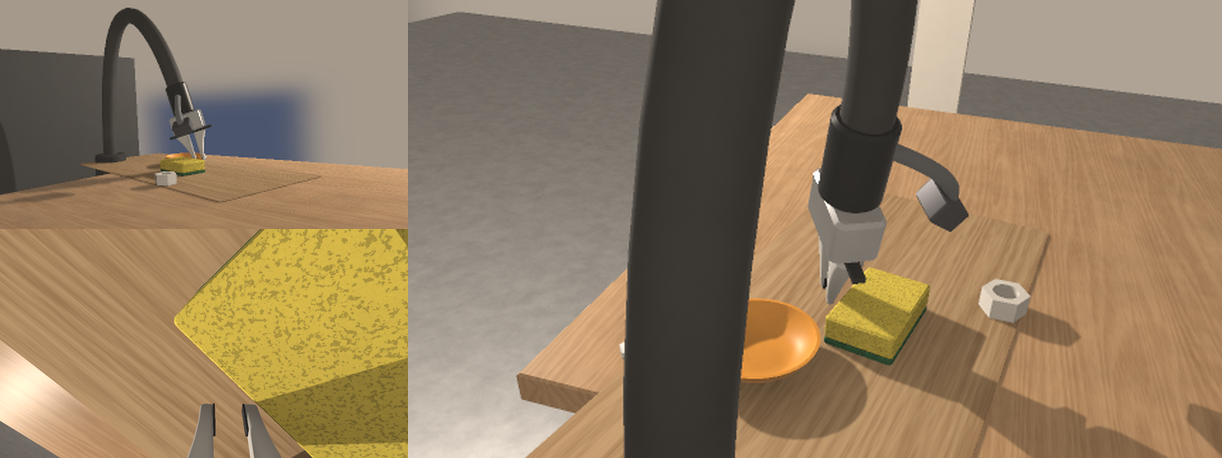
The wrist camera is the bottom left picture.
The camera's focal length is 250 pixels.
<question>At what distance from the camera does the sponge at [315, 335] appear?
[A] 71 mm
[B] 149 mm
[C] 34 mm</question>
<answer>A</answer>
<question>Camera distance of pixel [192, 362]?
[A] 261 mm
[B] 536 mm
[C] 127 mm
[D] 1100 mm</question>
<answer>C</answer>
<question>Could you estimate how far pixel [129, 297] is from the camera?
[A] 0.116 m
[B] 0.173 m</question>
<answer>A</answer>
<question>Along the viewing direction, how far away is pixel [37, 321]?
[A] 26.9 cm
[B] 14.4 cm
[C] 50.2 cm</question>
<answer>B</answer>
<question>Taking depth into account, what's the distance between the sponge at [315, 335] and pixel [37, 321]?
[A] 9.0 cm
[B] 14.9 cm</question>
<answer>B</answer>
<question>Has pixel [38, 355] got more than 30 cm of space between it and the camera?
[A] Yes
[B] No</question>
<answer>B</answer>
